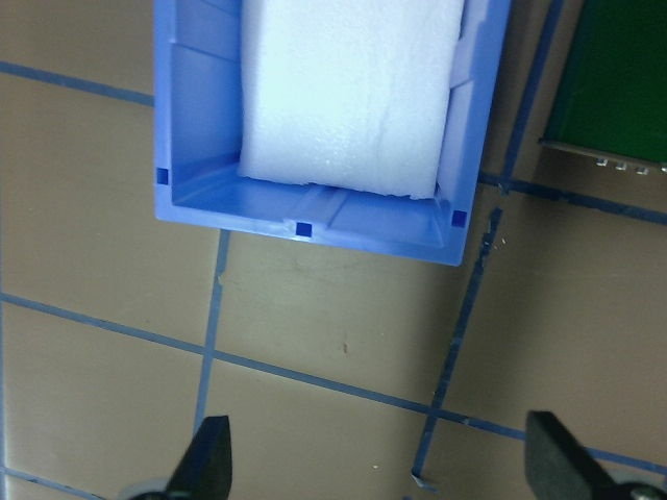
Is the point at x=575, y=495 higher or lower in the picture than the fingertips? Lower.
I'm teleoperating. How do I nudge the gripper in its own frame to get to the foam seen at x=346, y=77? 0.4 cm to the left, 17.3 cm up, 24.6 cm forward.
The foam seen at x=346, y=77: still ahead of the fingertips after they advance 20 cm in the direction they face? Yep.
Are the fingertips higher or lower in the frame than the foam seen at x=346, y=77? Lower.
